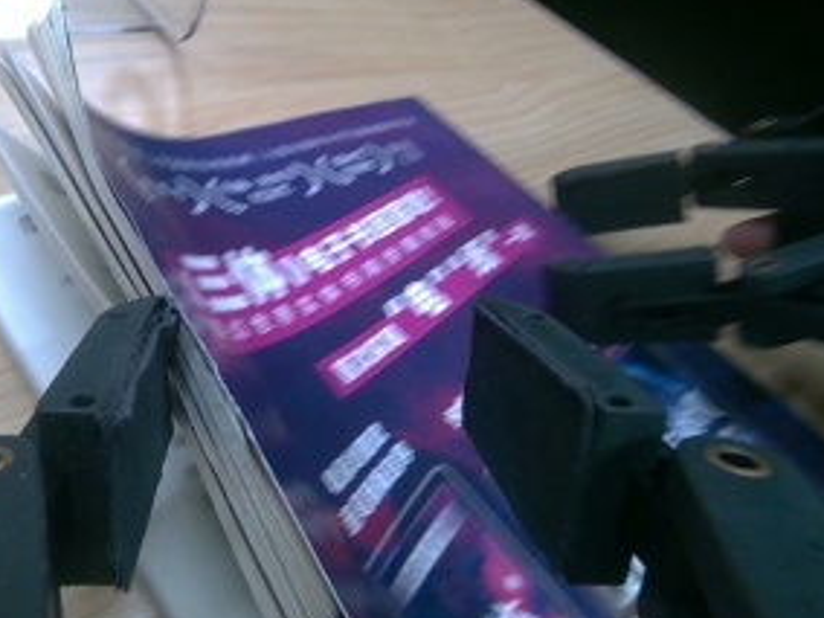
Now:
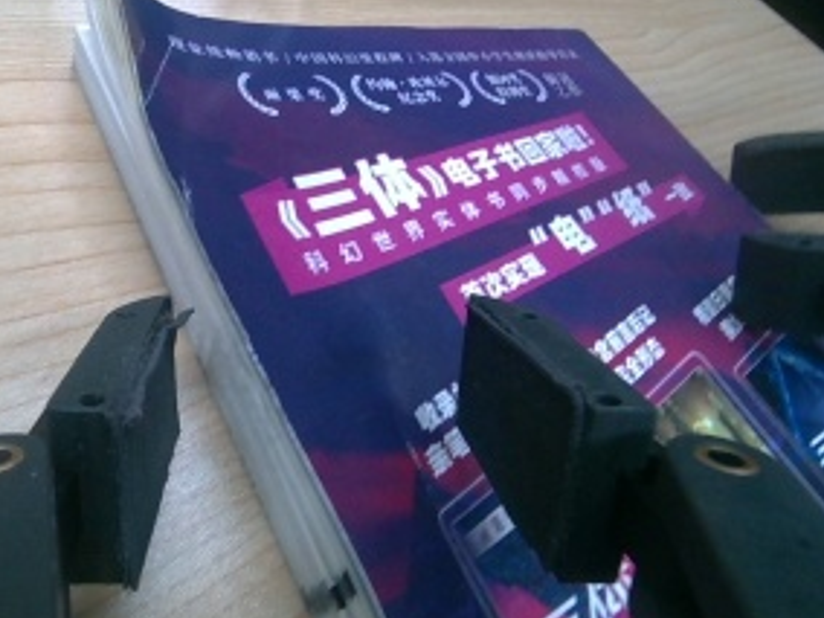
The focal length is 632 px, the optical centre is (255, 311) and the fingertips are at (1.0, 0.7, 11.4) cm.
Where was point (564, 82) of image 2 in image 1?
[406, 148]
